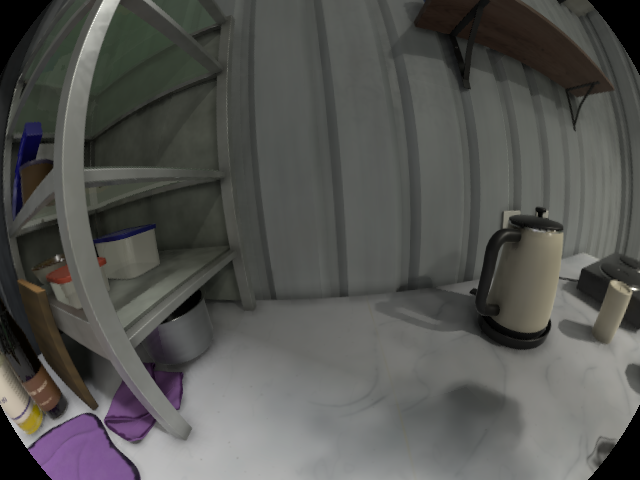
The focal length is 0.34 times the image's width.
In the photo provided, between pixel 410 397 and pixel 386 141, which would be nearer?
pixel 410 397

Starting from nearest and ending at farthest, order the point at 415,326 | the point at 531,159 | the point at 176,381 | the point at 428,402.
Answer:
the point at 428,402, the point at 176,381, the point at 415,326, the point at 531,159

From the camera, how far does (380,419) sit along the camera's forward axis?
20.3 centimetres

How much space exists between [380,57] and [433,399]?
27.19 inches

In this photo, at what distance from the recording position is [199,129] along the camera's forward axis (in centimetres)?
40.9

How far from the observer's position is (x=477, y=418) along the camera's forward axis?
6.20 inches

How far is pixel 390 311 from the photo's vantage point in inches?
17.69

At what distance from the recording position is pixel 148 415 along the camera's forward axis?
0.17 meters

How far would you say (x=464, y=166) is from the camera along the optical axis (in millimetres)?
457

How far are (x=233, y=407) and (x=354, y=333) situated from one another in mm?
258

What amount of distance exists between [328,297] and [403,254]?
0.732ft

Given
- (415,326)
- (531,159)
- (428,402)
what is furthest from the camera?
(531,159)

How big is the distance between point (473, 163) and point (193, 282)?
673mm

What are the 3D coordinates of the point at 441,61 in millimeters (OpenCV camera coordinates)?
(319, -469, 368)

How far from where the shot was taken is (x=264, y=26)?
1.184ft

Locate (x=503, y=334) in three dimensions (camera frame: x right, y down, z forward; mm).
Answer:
(338, 174, 271)

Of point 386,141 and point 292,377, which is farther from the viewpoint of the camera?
point 386,141

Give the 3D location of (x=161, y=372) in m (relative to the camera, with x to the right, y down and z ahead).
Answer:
(-0.279, 0.233, 0.259)

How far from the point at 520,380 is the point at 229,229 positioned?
0.62m

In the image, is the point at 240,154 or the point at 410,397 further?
the point at 240,154

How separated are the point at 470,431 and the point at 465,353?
0.15 m

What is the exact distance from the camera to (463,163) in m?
0.46

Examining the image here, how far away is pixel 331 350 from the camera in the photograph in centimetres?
35.1
